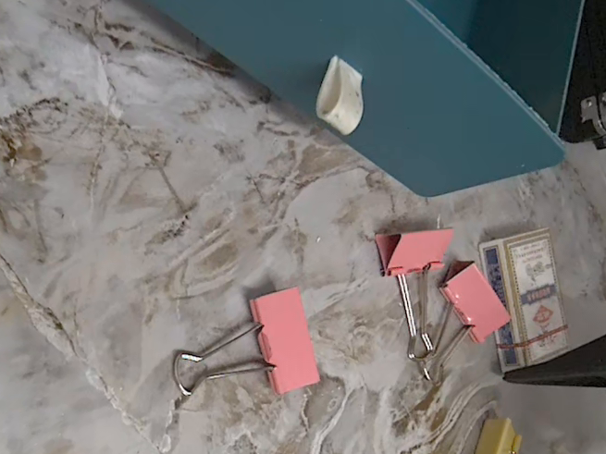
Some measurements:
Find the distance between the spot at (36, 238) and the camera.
From where the picture was taken, the spot at (36, 238) is about 26.8 centimetres away.
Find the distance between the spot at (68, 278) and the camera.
From where the picture was taken, the spot at (68, 278) is about 27.5 centimetres away.
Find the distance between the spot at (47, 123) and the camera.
From where the picture was taken, the spot at (47, 123) is about 28.4 centimetres away.
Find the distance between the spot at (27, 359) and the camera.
From where the picture was taken, the spot at (27, 359) is about 25.3 centimetres away.
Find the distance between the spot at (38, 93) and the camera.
From where the picture was taken, the spot at (38, 93) is about 28.4 centimetres away.
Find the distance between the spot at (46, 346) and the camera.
From where the picture was taken, the spot at (46, 346) is about 26.0 centimetres away.
